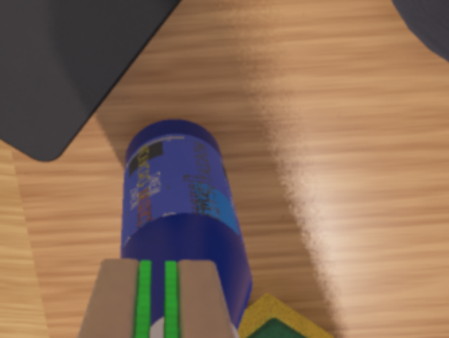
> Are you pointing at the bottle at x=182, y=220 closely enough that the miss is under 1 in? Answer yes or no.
No.
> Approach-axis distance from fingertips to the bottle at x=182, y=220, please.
9.4 cm.
